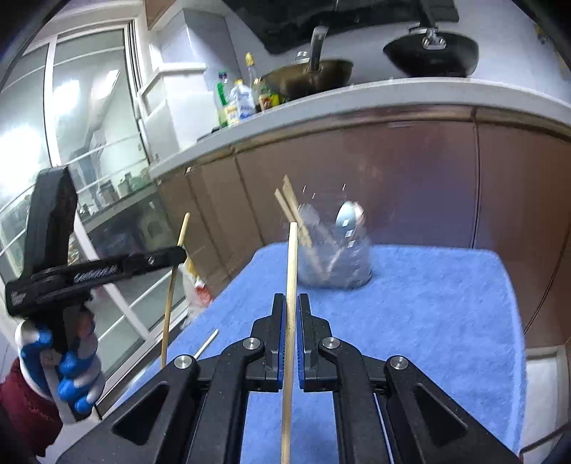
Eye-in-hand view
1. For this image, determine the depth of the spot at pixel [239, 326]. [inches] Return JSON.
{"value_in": 14.5}
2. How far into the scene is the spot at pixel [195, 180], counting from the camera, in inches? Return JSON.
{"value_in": 26.7}
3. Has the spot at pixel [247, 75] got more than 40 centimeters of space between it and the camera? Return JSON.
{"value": true}
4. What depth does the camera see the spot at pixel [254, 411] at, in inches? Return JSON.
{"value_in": 8.6}
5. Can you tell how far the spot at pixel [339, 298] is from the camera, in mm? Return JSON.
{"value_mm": 368}
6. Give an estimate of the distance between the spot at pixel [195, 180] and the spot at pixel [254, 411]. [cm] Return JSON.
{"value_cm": 68.8}
